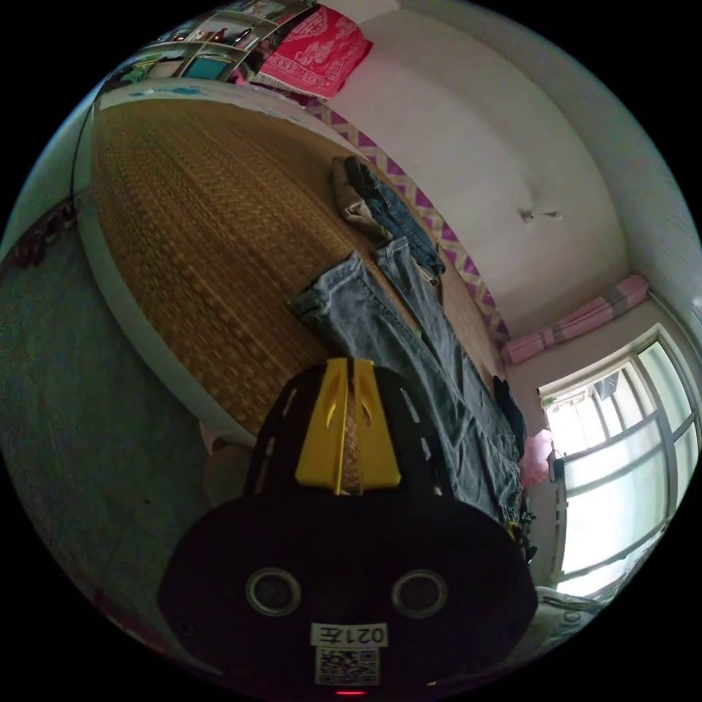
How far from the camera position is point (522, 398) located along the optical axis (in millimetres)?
1721

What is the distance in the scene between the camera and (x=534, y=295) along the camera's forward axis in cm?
177.3

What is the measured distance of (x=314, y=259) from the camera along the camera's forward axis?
285 millimetres

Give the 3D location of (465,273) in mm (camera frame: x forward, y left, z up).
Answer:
(1958, -1204, 905)

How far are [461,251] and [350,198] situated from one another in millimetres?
1994

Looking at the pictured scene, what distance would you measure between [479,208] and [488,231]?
257mm

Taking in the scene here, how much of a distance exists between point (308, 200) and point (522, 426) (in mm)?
1329

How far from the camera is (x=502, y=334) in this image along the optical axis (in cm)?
224.2

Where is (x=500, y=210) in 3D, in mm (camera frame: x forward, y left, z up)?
(1411, -1427, 1430)

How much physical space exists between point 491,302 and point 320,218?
7.914 ft

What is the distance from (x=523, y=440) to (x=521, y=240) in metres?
1.938

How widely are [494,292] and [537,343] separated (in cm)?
77.2

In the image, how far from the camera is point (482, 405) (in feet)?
2.075

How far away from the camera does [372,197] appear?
14.40 inches

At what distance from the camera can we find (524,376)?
72.03 inches

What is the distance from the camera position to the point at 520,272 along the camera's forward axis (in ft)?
5.608

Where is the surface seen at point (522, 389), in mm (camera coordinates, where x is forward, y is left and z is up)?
(1773, -1805, -358)

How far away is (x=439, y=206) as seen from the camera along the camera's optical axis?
1612 mm
